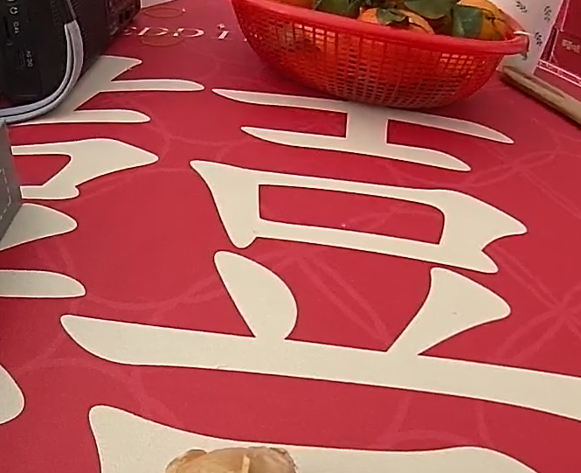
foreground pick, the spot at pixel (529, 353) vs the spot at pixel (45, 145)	the spot at pixel (529, 353)
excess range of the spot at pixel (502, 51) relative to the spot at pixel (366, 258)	52 millimetres
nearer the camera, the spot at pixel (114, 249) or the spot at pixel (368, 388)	the spot at pixel (368, 388)
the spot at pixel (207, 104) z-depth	254 millimetres
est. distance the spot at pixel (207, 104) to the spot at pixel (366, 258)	121 millimetres
